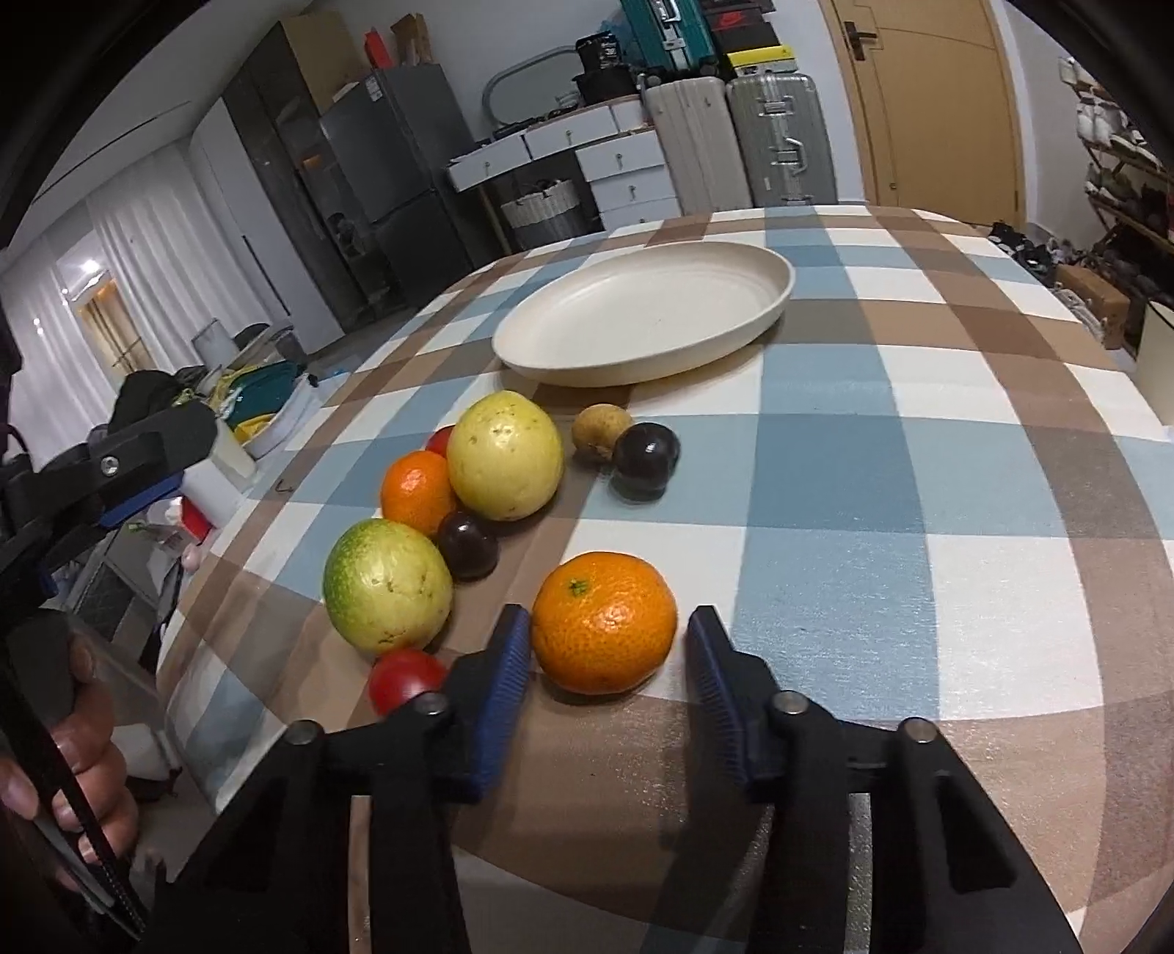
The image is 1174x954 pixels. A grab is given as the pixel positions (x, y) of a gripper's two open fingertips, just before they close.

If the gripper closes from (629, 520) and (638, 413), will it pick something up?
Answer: Yes

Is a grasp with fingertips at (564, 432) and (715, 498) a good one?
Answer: No

